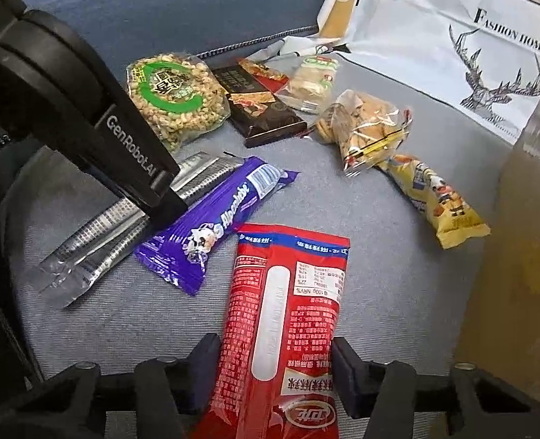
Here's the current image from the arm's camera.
Who's closer to the camera, pixel (325, 415) or pixel (101, 298)? Answer in a sentence.

In the comparison between pixel (325, 415) and pixel (101, 298), the closer to the camera is pixel (325, 415).

Camera distance of pixel (187, 246)? Answer in cm. Roughly is fine. Answer in a sentence.

The z-distance from the camera to pixel (187, 246) is 20 cm.

distance from pixel (101, 298) to pixel (187, 246)? Answer in cm. Roughly is fine. Answer in a sentence.

The direct distance between pixel (101, 298) and pixel (187, 246) works out to 6 cm.

What's the camera's distance to pixel (91, 4)? Answer in cm. Roughly is fine. Answer in a sentence.

The distance from the camera to pixel (91, 4) is 22 cm.

